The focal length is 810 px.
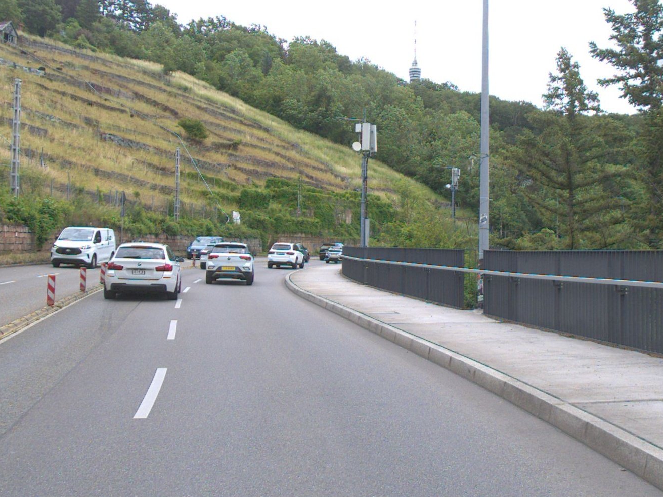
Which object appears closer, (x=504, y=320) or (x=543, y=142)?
(x=504, y=320)

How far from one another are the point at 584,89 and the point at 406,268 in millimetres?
12684

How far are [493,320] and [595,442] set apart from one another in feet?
29.8

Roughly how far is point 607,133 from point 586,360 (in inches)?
930

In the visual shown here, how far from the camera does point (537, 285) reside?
14.3 metres

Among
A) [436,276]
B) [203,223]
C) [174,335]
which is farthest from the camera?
[203,223]

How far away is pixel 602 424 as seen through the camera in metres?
6.29

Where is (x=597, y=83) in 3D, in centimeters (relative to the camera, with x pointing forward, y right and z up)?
(2549, 844, 501)

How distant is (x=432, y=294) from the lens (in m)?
20.5

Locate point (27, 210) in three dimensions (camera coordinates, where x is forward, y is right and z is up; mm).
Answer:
(41127, -15199, 1787)

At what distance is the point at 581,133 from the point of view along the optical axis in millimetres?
30700

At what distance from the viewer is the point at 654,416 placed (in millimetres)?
6508

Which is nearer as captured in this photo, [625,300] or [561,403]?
[561,403]

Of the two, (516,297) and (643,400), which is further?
(516,297)

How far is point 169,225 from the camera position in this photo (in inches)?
2563

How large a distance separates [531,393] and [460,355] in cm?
241

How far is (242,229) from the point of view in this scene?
7994cm

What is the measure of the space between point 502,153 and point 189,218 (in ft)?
151

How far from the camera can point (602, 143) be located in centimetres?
2820

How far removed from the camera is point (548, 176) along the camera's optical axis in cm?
3044

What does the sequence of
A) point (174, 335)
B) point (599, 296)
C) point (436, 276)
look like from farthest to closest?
point (436, 276) → point (174, 335) → point (599, 296)

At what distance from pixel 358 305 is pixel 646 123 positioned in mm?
11153

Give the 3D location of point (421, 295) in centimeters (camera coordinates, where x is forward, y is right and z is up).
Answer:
(2160, 241, -118)
